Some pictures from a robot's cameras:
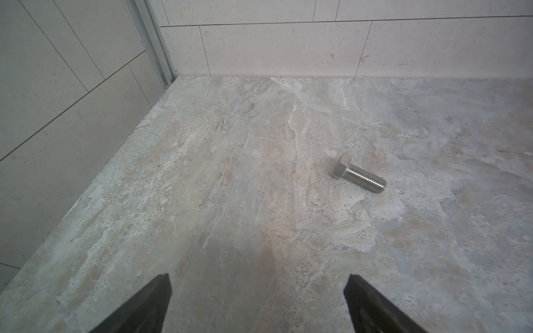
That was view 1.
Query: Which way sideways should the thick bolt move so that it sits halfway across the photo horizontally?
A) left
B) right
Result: A
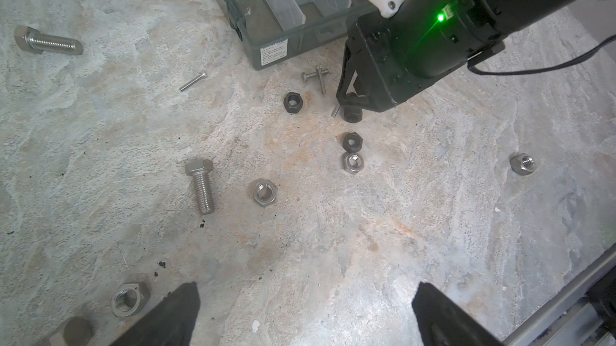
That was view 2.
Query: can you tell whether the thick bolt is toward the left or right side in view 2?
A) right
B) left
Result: B
